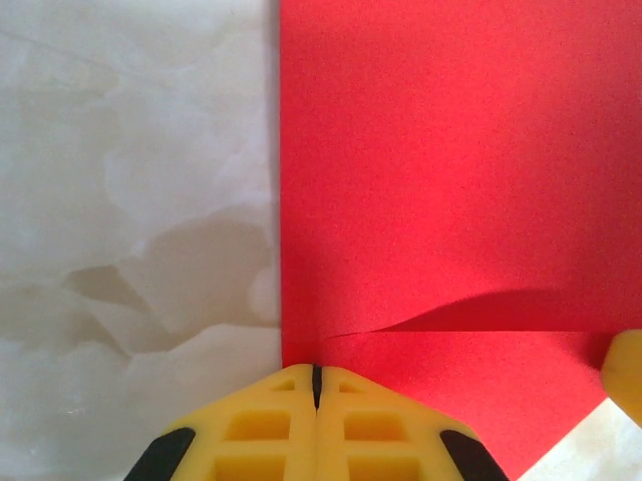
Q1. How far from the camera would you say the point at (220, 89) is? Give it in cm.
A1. approx. 7.8cm

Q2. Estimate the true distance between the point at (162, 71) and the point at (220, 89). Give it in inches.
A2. approx. 0.4in

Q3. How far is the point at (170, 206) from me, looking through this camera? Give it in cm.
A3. approx. 7.9cm

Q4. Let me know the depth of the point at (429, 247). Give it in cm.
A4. approx. 9.6cm

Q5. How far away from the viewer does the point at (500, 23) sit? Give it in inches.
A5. approx. 3.6in

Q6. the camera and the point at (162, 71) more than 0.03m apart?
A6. yes

